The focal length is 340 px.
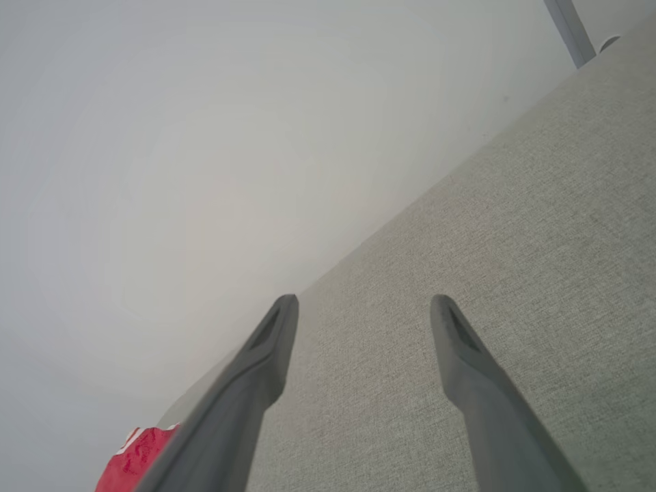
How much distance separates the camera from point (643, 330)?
0.13 m

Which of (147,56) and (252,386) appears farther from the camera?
(147,56)

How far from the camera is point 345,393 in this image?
0.26 m

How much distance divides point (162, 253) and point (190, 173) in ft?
0.58

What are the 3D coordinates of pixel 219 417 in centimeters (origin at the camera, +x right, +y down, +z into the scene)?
(-2.2, 3.6, 7.2)

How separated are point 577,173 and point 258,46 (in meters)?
0.43

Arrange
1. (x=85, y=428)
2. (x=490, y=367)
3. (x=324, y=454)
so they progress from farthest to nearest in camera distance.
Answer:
(x=85, y=428)
(x=324, y=454)
(x=490, y=367)

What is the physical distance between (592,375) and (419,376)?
9.8 centimetres

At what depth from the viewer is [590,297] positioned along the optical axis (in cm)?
16.0

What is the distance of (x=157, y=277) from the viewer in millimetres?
691

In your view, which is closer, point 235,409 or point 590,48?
point 235,409

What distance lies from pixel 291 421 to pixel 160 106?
483mm

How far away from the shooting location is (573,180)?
8.40 inches

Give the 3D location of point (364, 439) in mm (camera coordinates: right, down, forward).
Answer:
(24, 126, 219)

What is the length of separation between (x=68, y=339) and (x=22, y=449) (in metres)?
0.43

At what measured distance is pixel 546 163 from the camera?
246 millimetres

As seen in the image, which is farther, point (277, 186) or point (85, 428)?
point (85, 428)

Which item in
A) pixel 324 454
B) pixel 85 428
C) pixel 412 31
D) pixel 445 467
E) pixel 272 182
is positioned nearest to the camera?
pixel 445 467

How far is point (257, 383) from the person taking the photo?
83mm

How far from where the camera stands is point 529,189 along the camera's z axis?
24.1cm

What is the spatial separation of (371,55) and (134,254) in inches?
21.58

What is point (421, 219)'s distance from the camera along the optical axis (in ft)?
1.11

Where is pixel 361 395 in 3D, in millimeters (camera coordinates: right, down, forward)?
(24, 108, 244)
